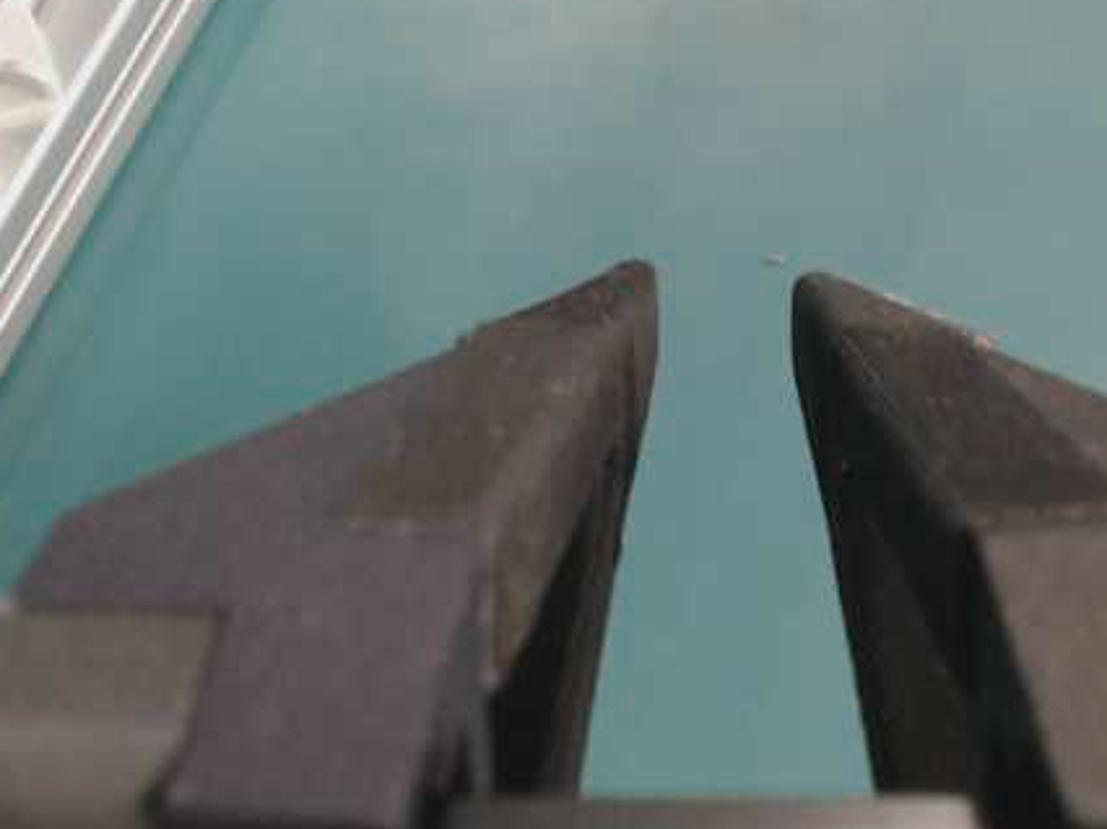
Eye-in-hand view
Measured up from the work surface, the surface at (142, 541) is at 184 millimeters.
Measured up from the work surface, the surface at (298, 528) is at 185 millimeters.
